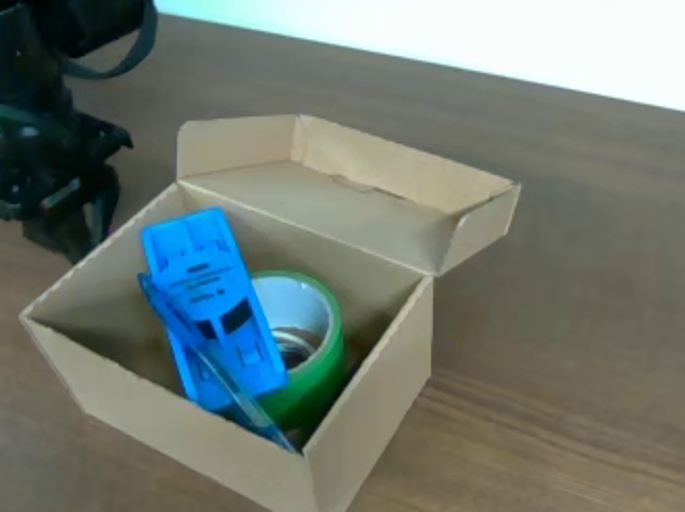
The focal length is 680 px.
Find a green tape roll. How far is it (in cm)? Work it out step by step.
Pixel: (300, 304)
Endpoints: (296, 274), (304, 428)
Apparent size = √((304 - 296)² + (428 - 274)²) = 154 px
Real size ≈ 9.6 cm
Depth = focal length · real size / apparent size = 680 · 9.6 / 154 = 42.4 cm
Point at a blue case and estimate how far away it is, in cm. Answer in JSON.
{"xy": [194, 259], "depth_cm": 40.2}
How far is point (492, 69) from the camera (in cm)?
72.8
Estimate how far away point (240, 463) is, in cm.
37.3
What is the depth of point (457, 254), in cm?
41.7
